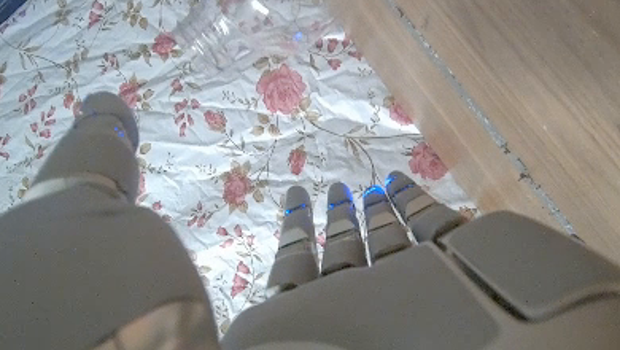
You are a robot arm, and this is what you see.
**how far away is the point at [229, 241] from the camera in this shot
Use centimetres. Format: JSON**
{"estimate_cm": 60.8}

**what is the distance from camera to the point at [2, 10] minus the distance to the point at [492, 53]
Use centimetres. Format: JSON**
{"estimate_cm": 59.0}

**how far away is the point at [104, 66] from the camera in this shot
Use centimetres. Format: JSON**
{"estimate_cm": 71.4}

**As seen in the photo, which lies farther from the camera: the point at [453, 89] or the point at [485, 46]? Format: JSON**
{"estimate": "point at [453, 89]"}

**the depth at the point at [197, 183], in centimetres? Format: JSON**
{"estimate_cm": 65.0}

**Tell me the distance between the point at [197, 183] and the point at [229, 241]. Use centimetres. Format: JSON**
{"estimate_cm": 11.7}

